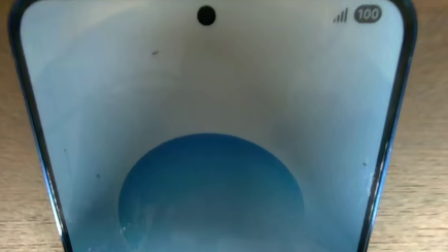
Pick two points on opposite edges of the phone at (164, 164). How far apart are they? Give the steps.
Actual size ≈ 7.4 cm
Edge pixels: (42, 164), (386, 164)
Apparent size = 386 - 42 = 344 px
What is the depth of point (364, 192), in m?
0.074
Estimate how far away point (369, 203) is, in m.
0.074
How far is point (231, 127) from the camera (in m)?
0.069
